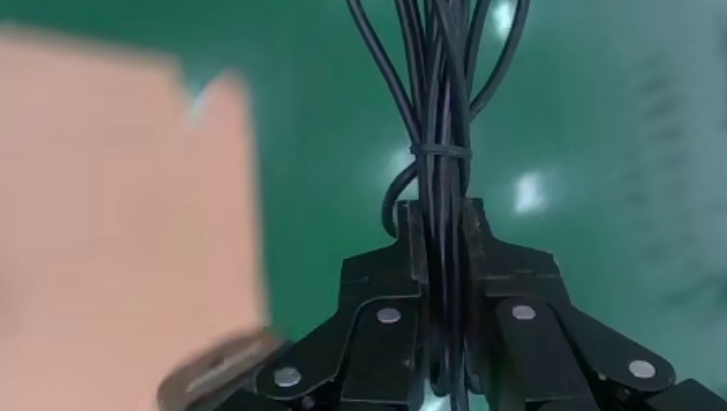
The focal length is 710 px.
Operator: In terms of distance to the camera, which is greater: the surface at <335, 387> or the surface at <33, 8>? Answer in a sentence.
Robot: Comparing how far the surface at <335, 387> and the surface at <33, 8> are from the camera, the farther is the surface at <33, 8>.
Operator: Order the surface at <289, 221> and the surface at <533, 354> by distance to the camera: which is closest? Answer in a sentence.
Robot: In the depth comparison of the surface at <289, 221> and the surface at <533, 354>, the closer one is the surface at <533, 354>.
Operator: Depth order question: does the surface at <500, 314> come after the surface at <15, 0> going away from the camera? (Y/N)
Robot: N
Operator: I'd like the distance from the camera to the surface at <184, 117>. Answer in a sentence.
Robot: Seen from the camera, the surface at <184, 117> lies at a depth of 520 mm.
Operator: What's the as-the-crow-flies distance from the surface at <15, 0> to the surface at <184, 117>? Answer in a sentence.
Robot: The segment joining the surface at <15, 0> and the surface at <184, 117> has a length of 131 mm.
